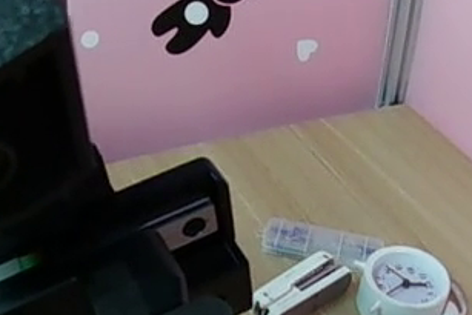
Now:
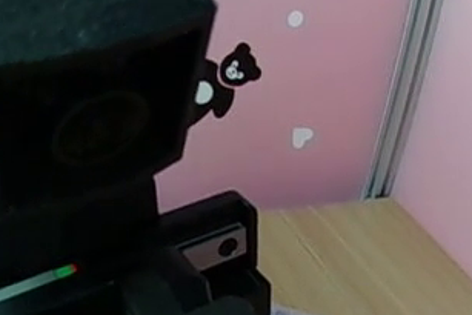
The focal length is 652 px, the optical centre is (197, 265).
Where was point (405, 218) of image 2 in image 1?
[421, 124]
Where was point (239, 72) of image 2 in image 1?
out of view
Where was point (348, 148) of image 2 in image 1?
[355, 56]
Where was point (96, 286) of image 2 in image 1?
moved
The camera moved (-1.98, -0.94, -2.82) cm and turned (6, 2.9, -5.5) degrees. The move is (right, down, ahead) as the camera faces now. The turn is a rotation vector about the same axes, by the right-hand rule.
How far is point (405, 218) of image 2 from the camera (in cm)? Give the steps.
Match in image 1: (421, 124)
Lens distortion: too large to triangulate
Depth by eye ≈ 93.8 cm
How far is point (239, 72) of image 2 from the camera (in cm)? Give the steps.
Match in image 1: out of view, so can't triangulate
Depth by eye ≈ 84.8 cm
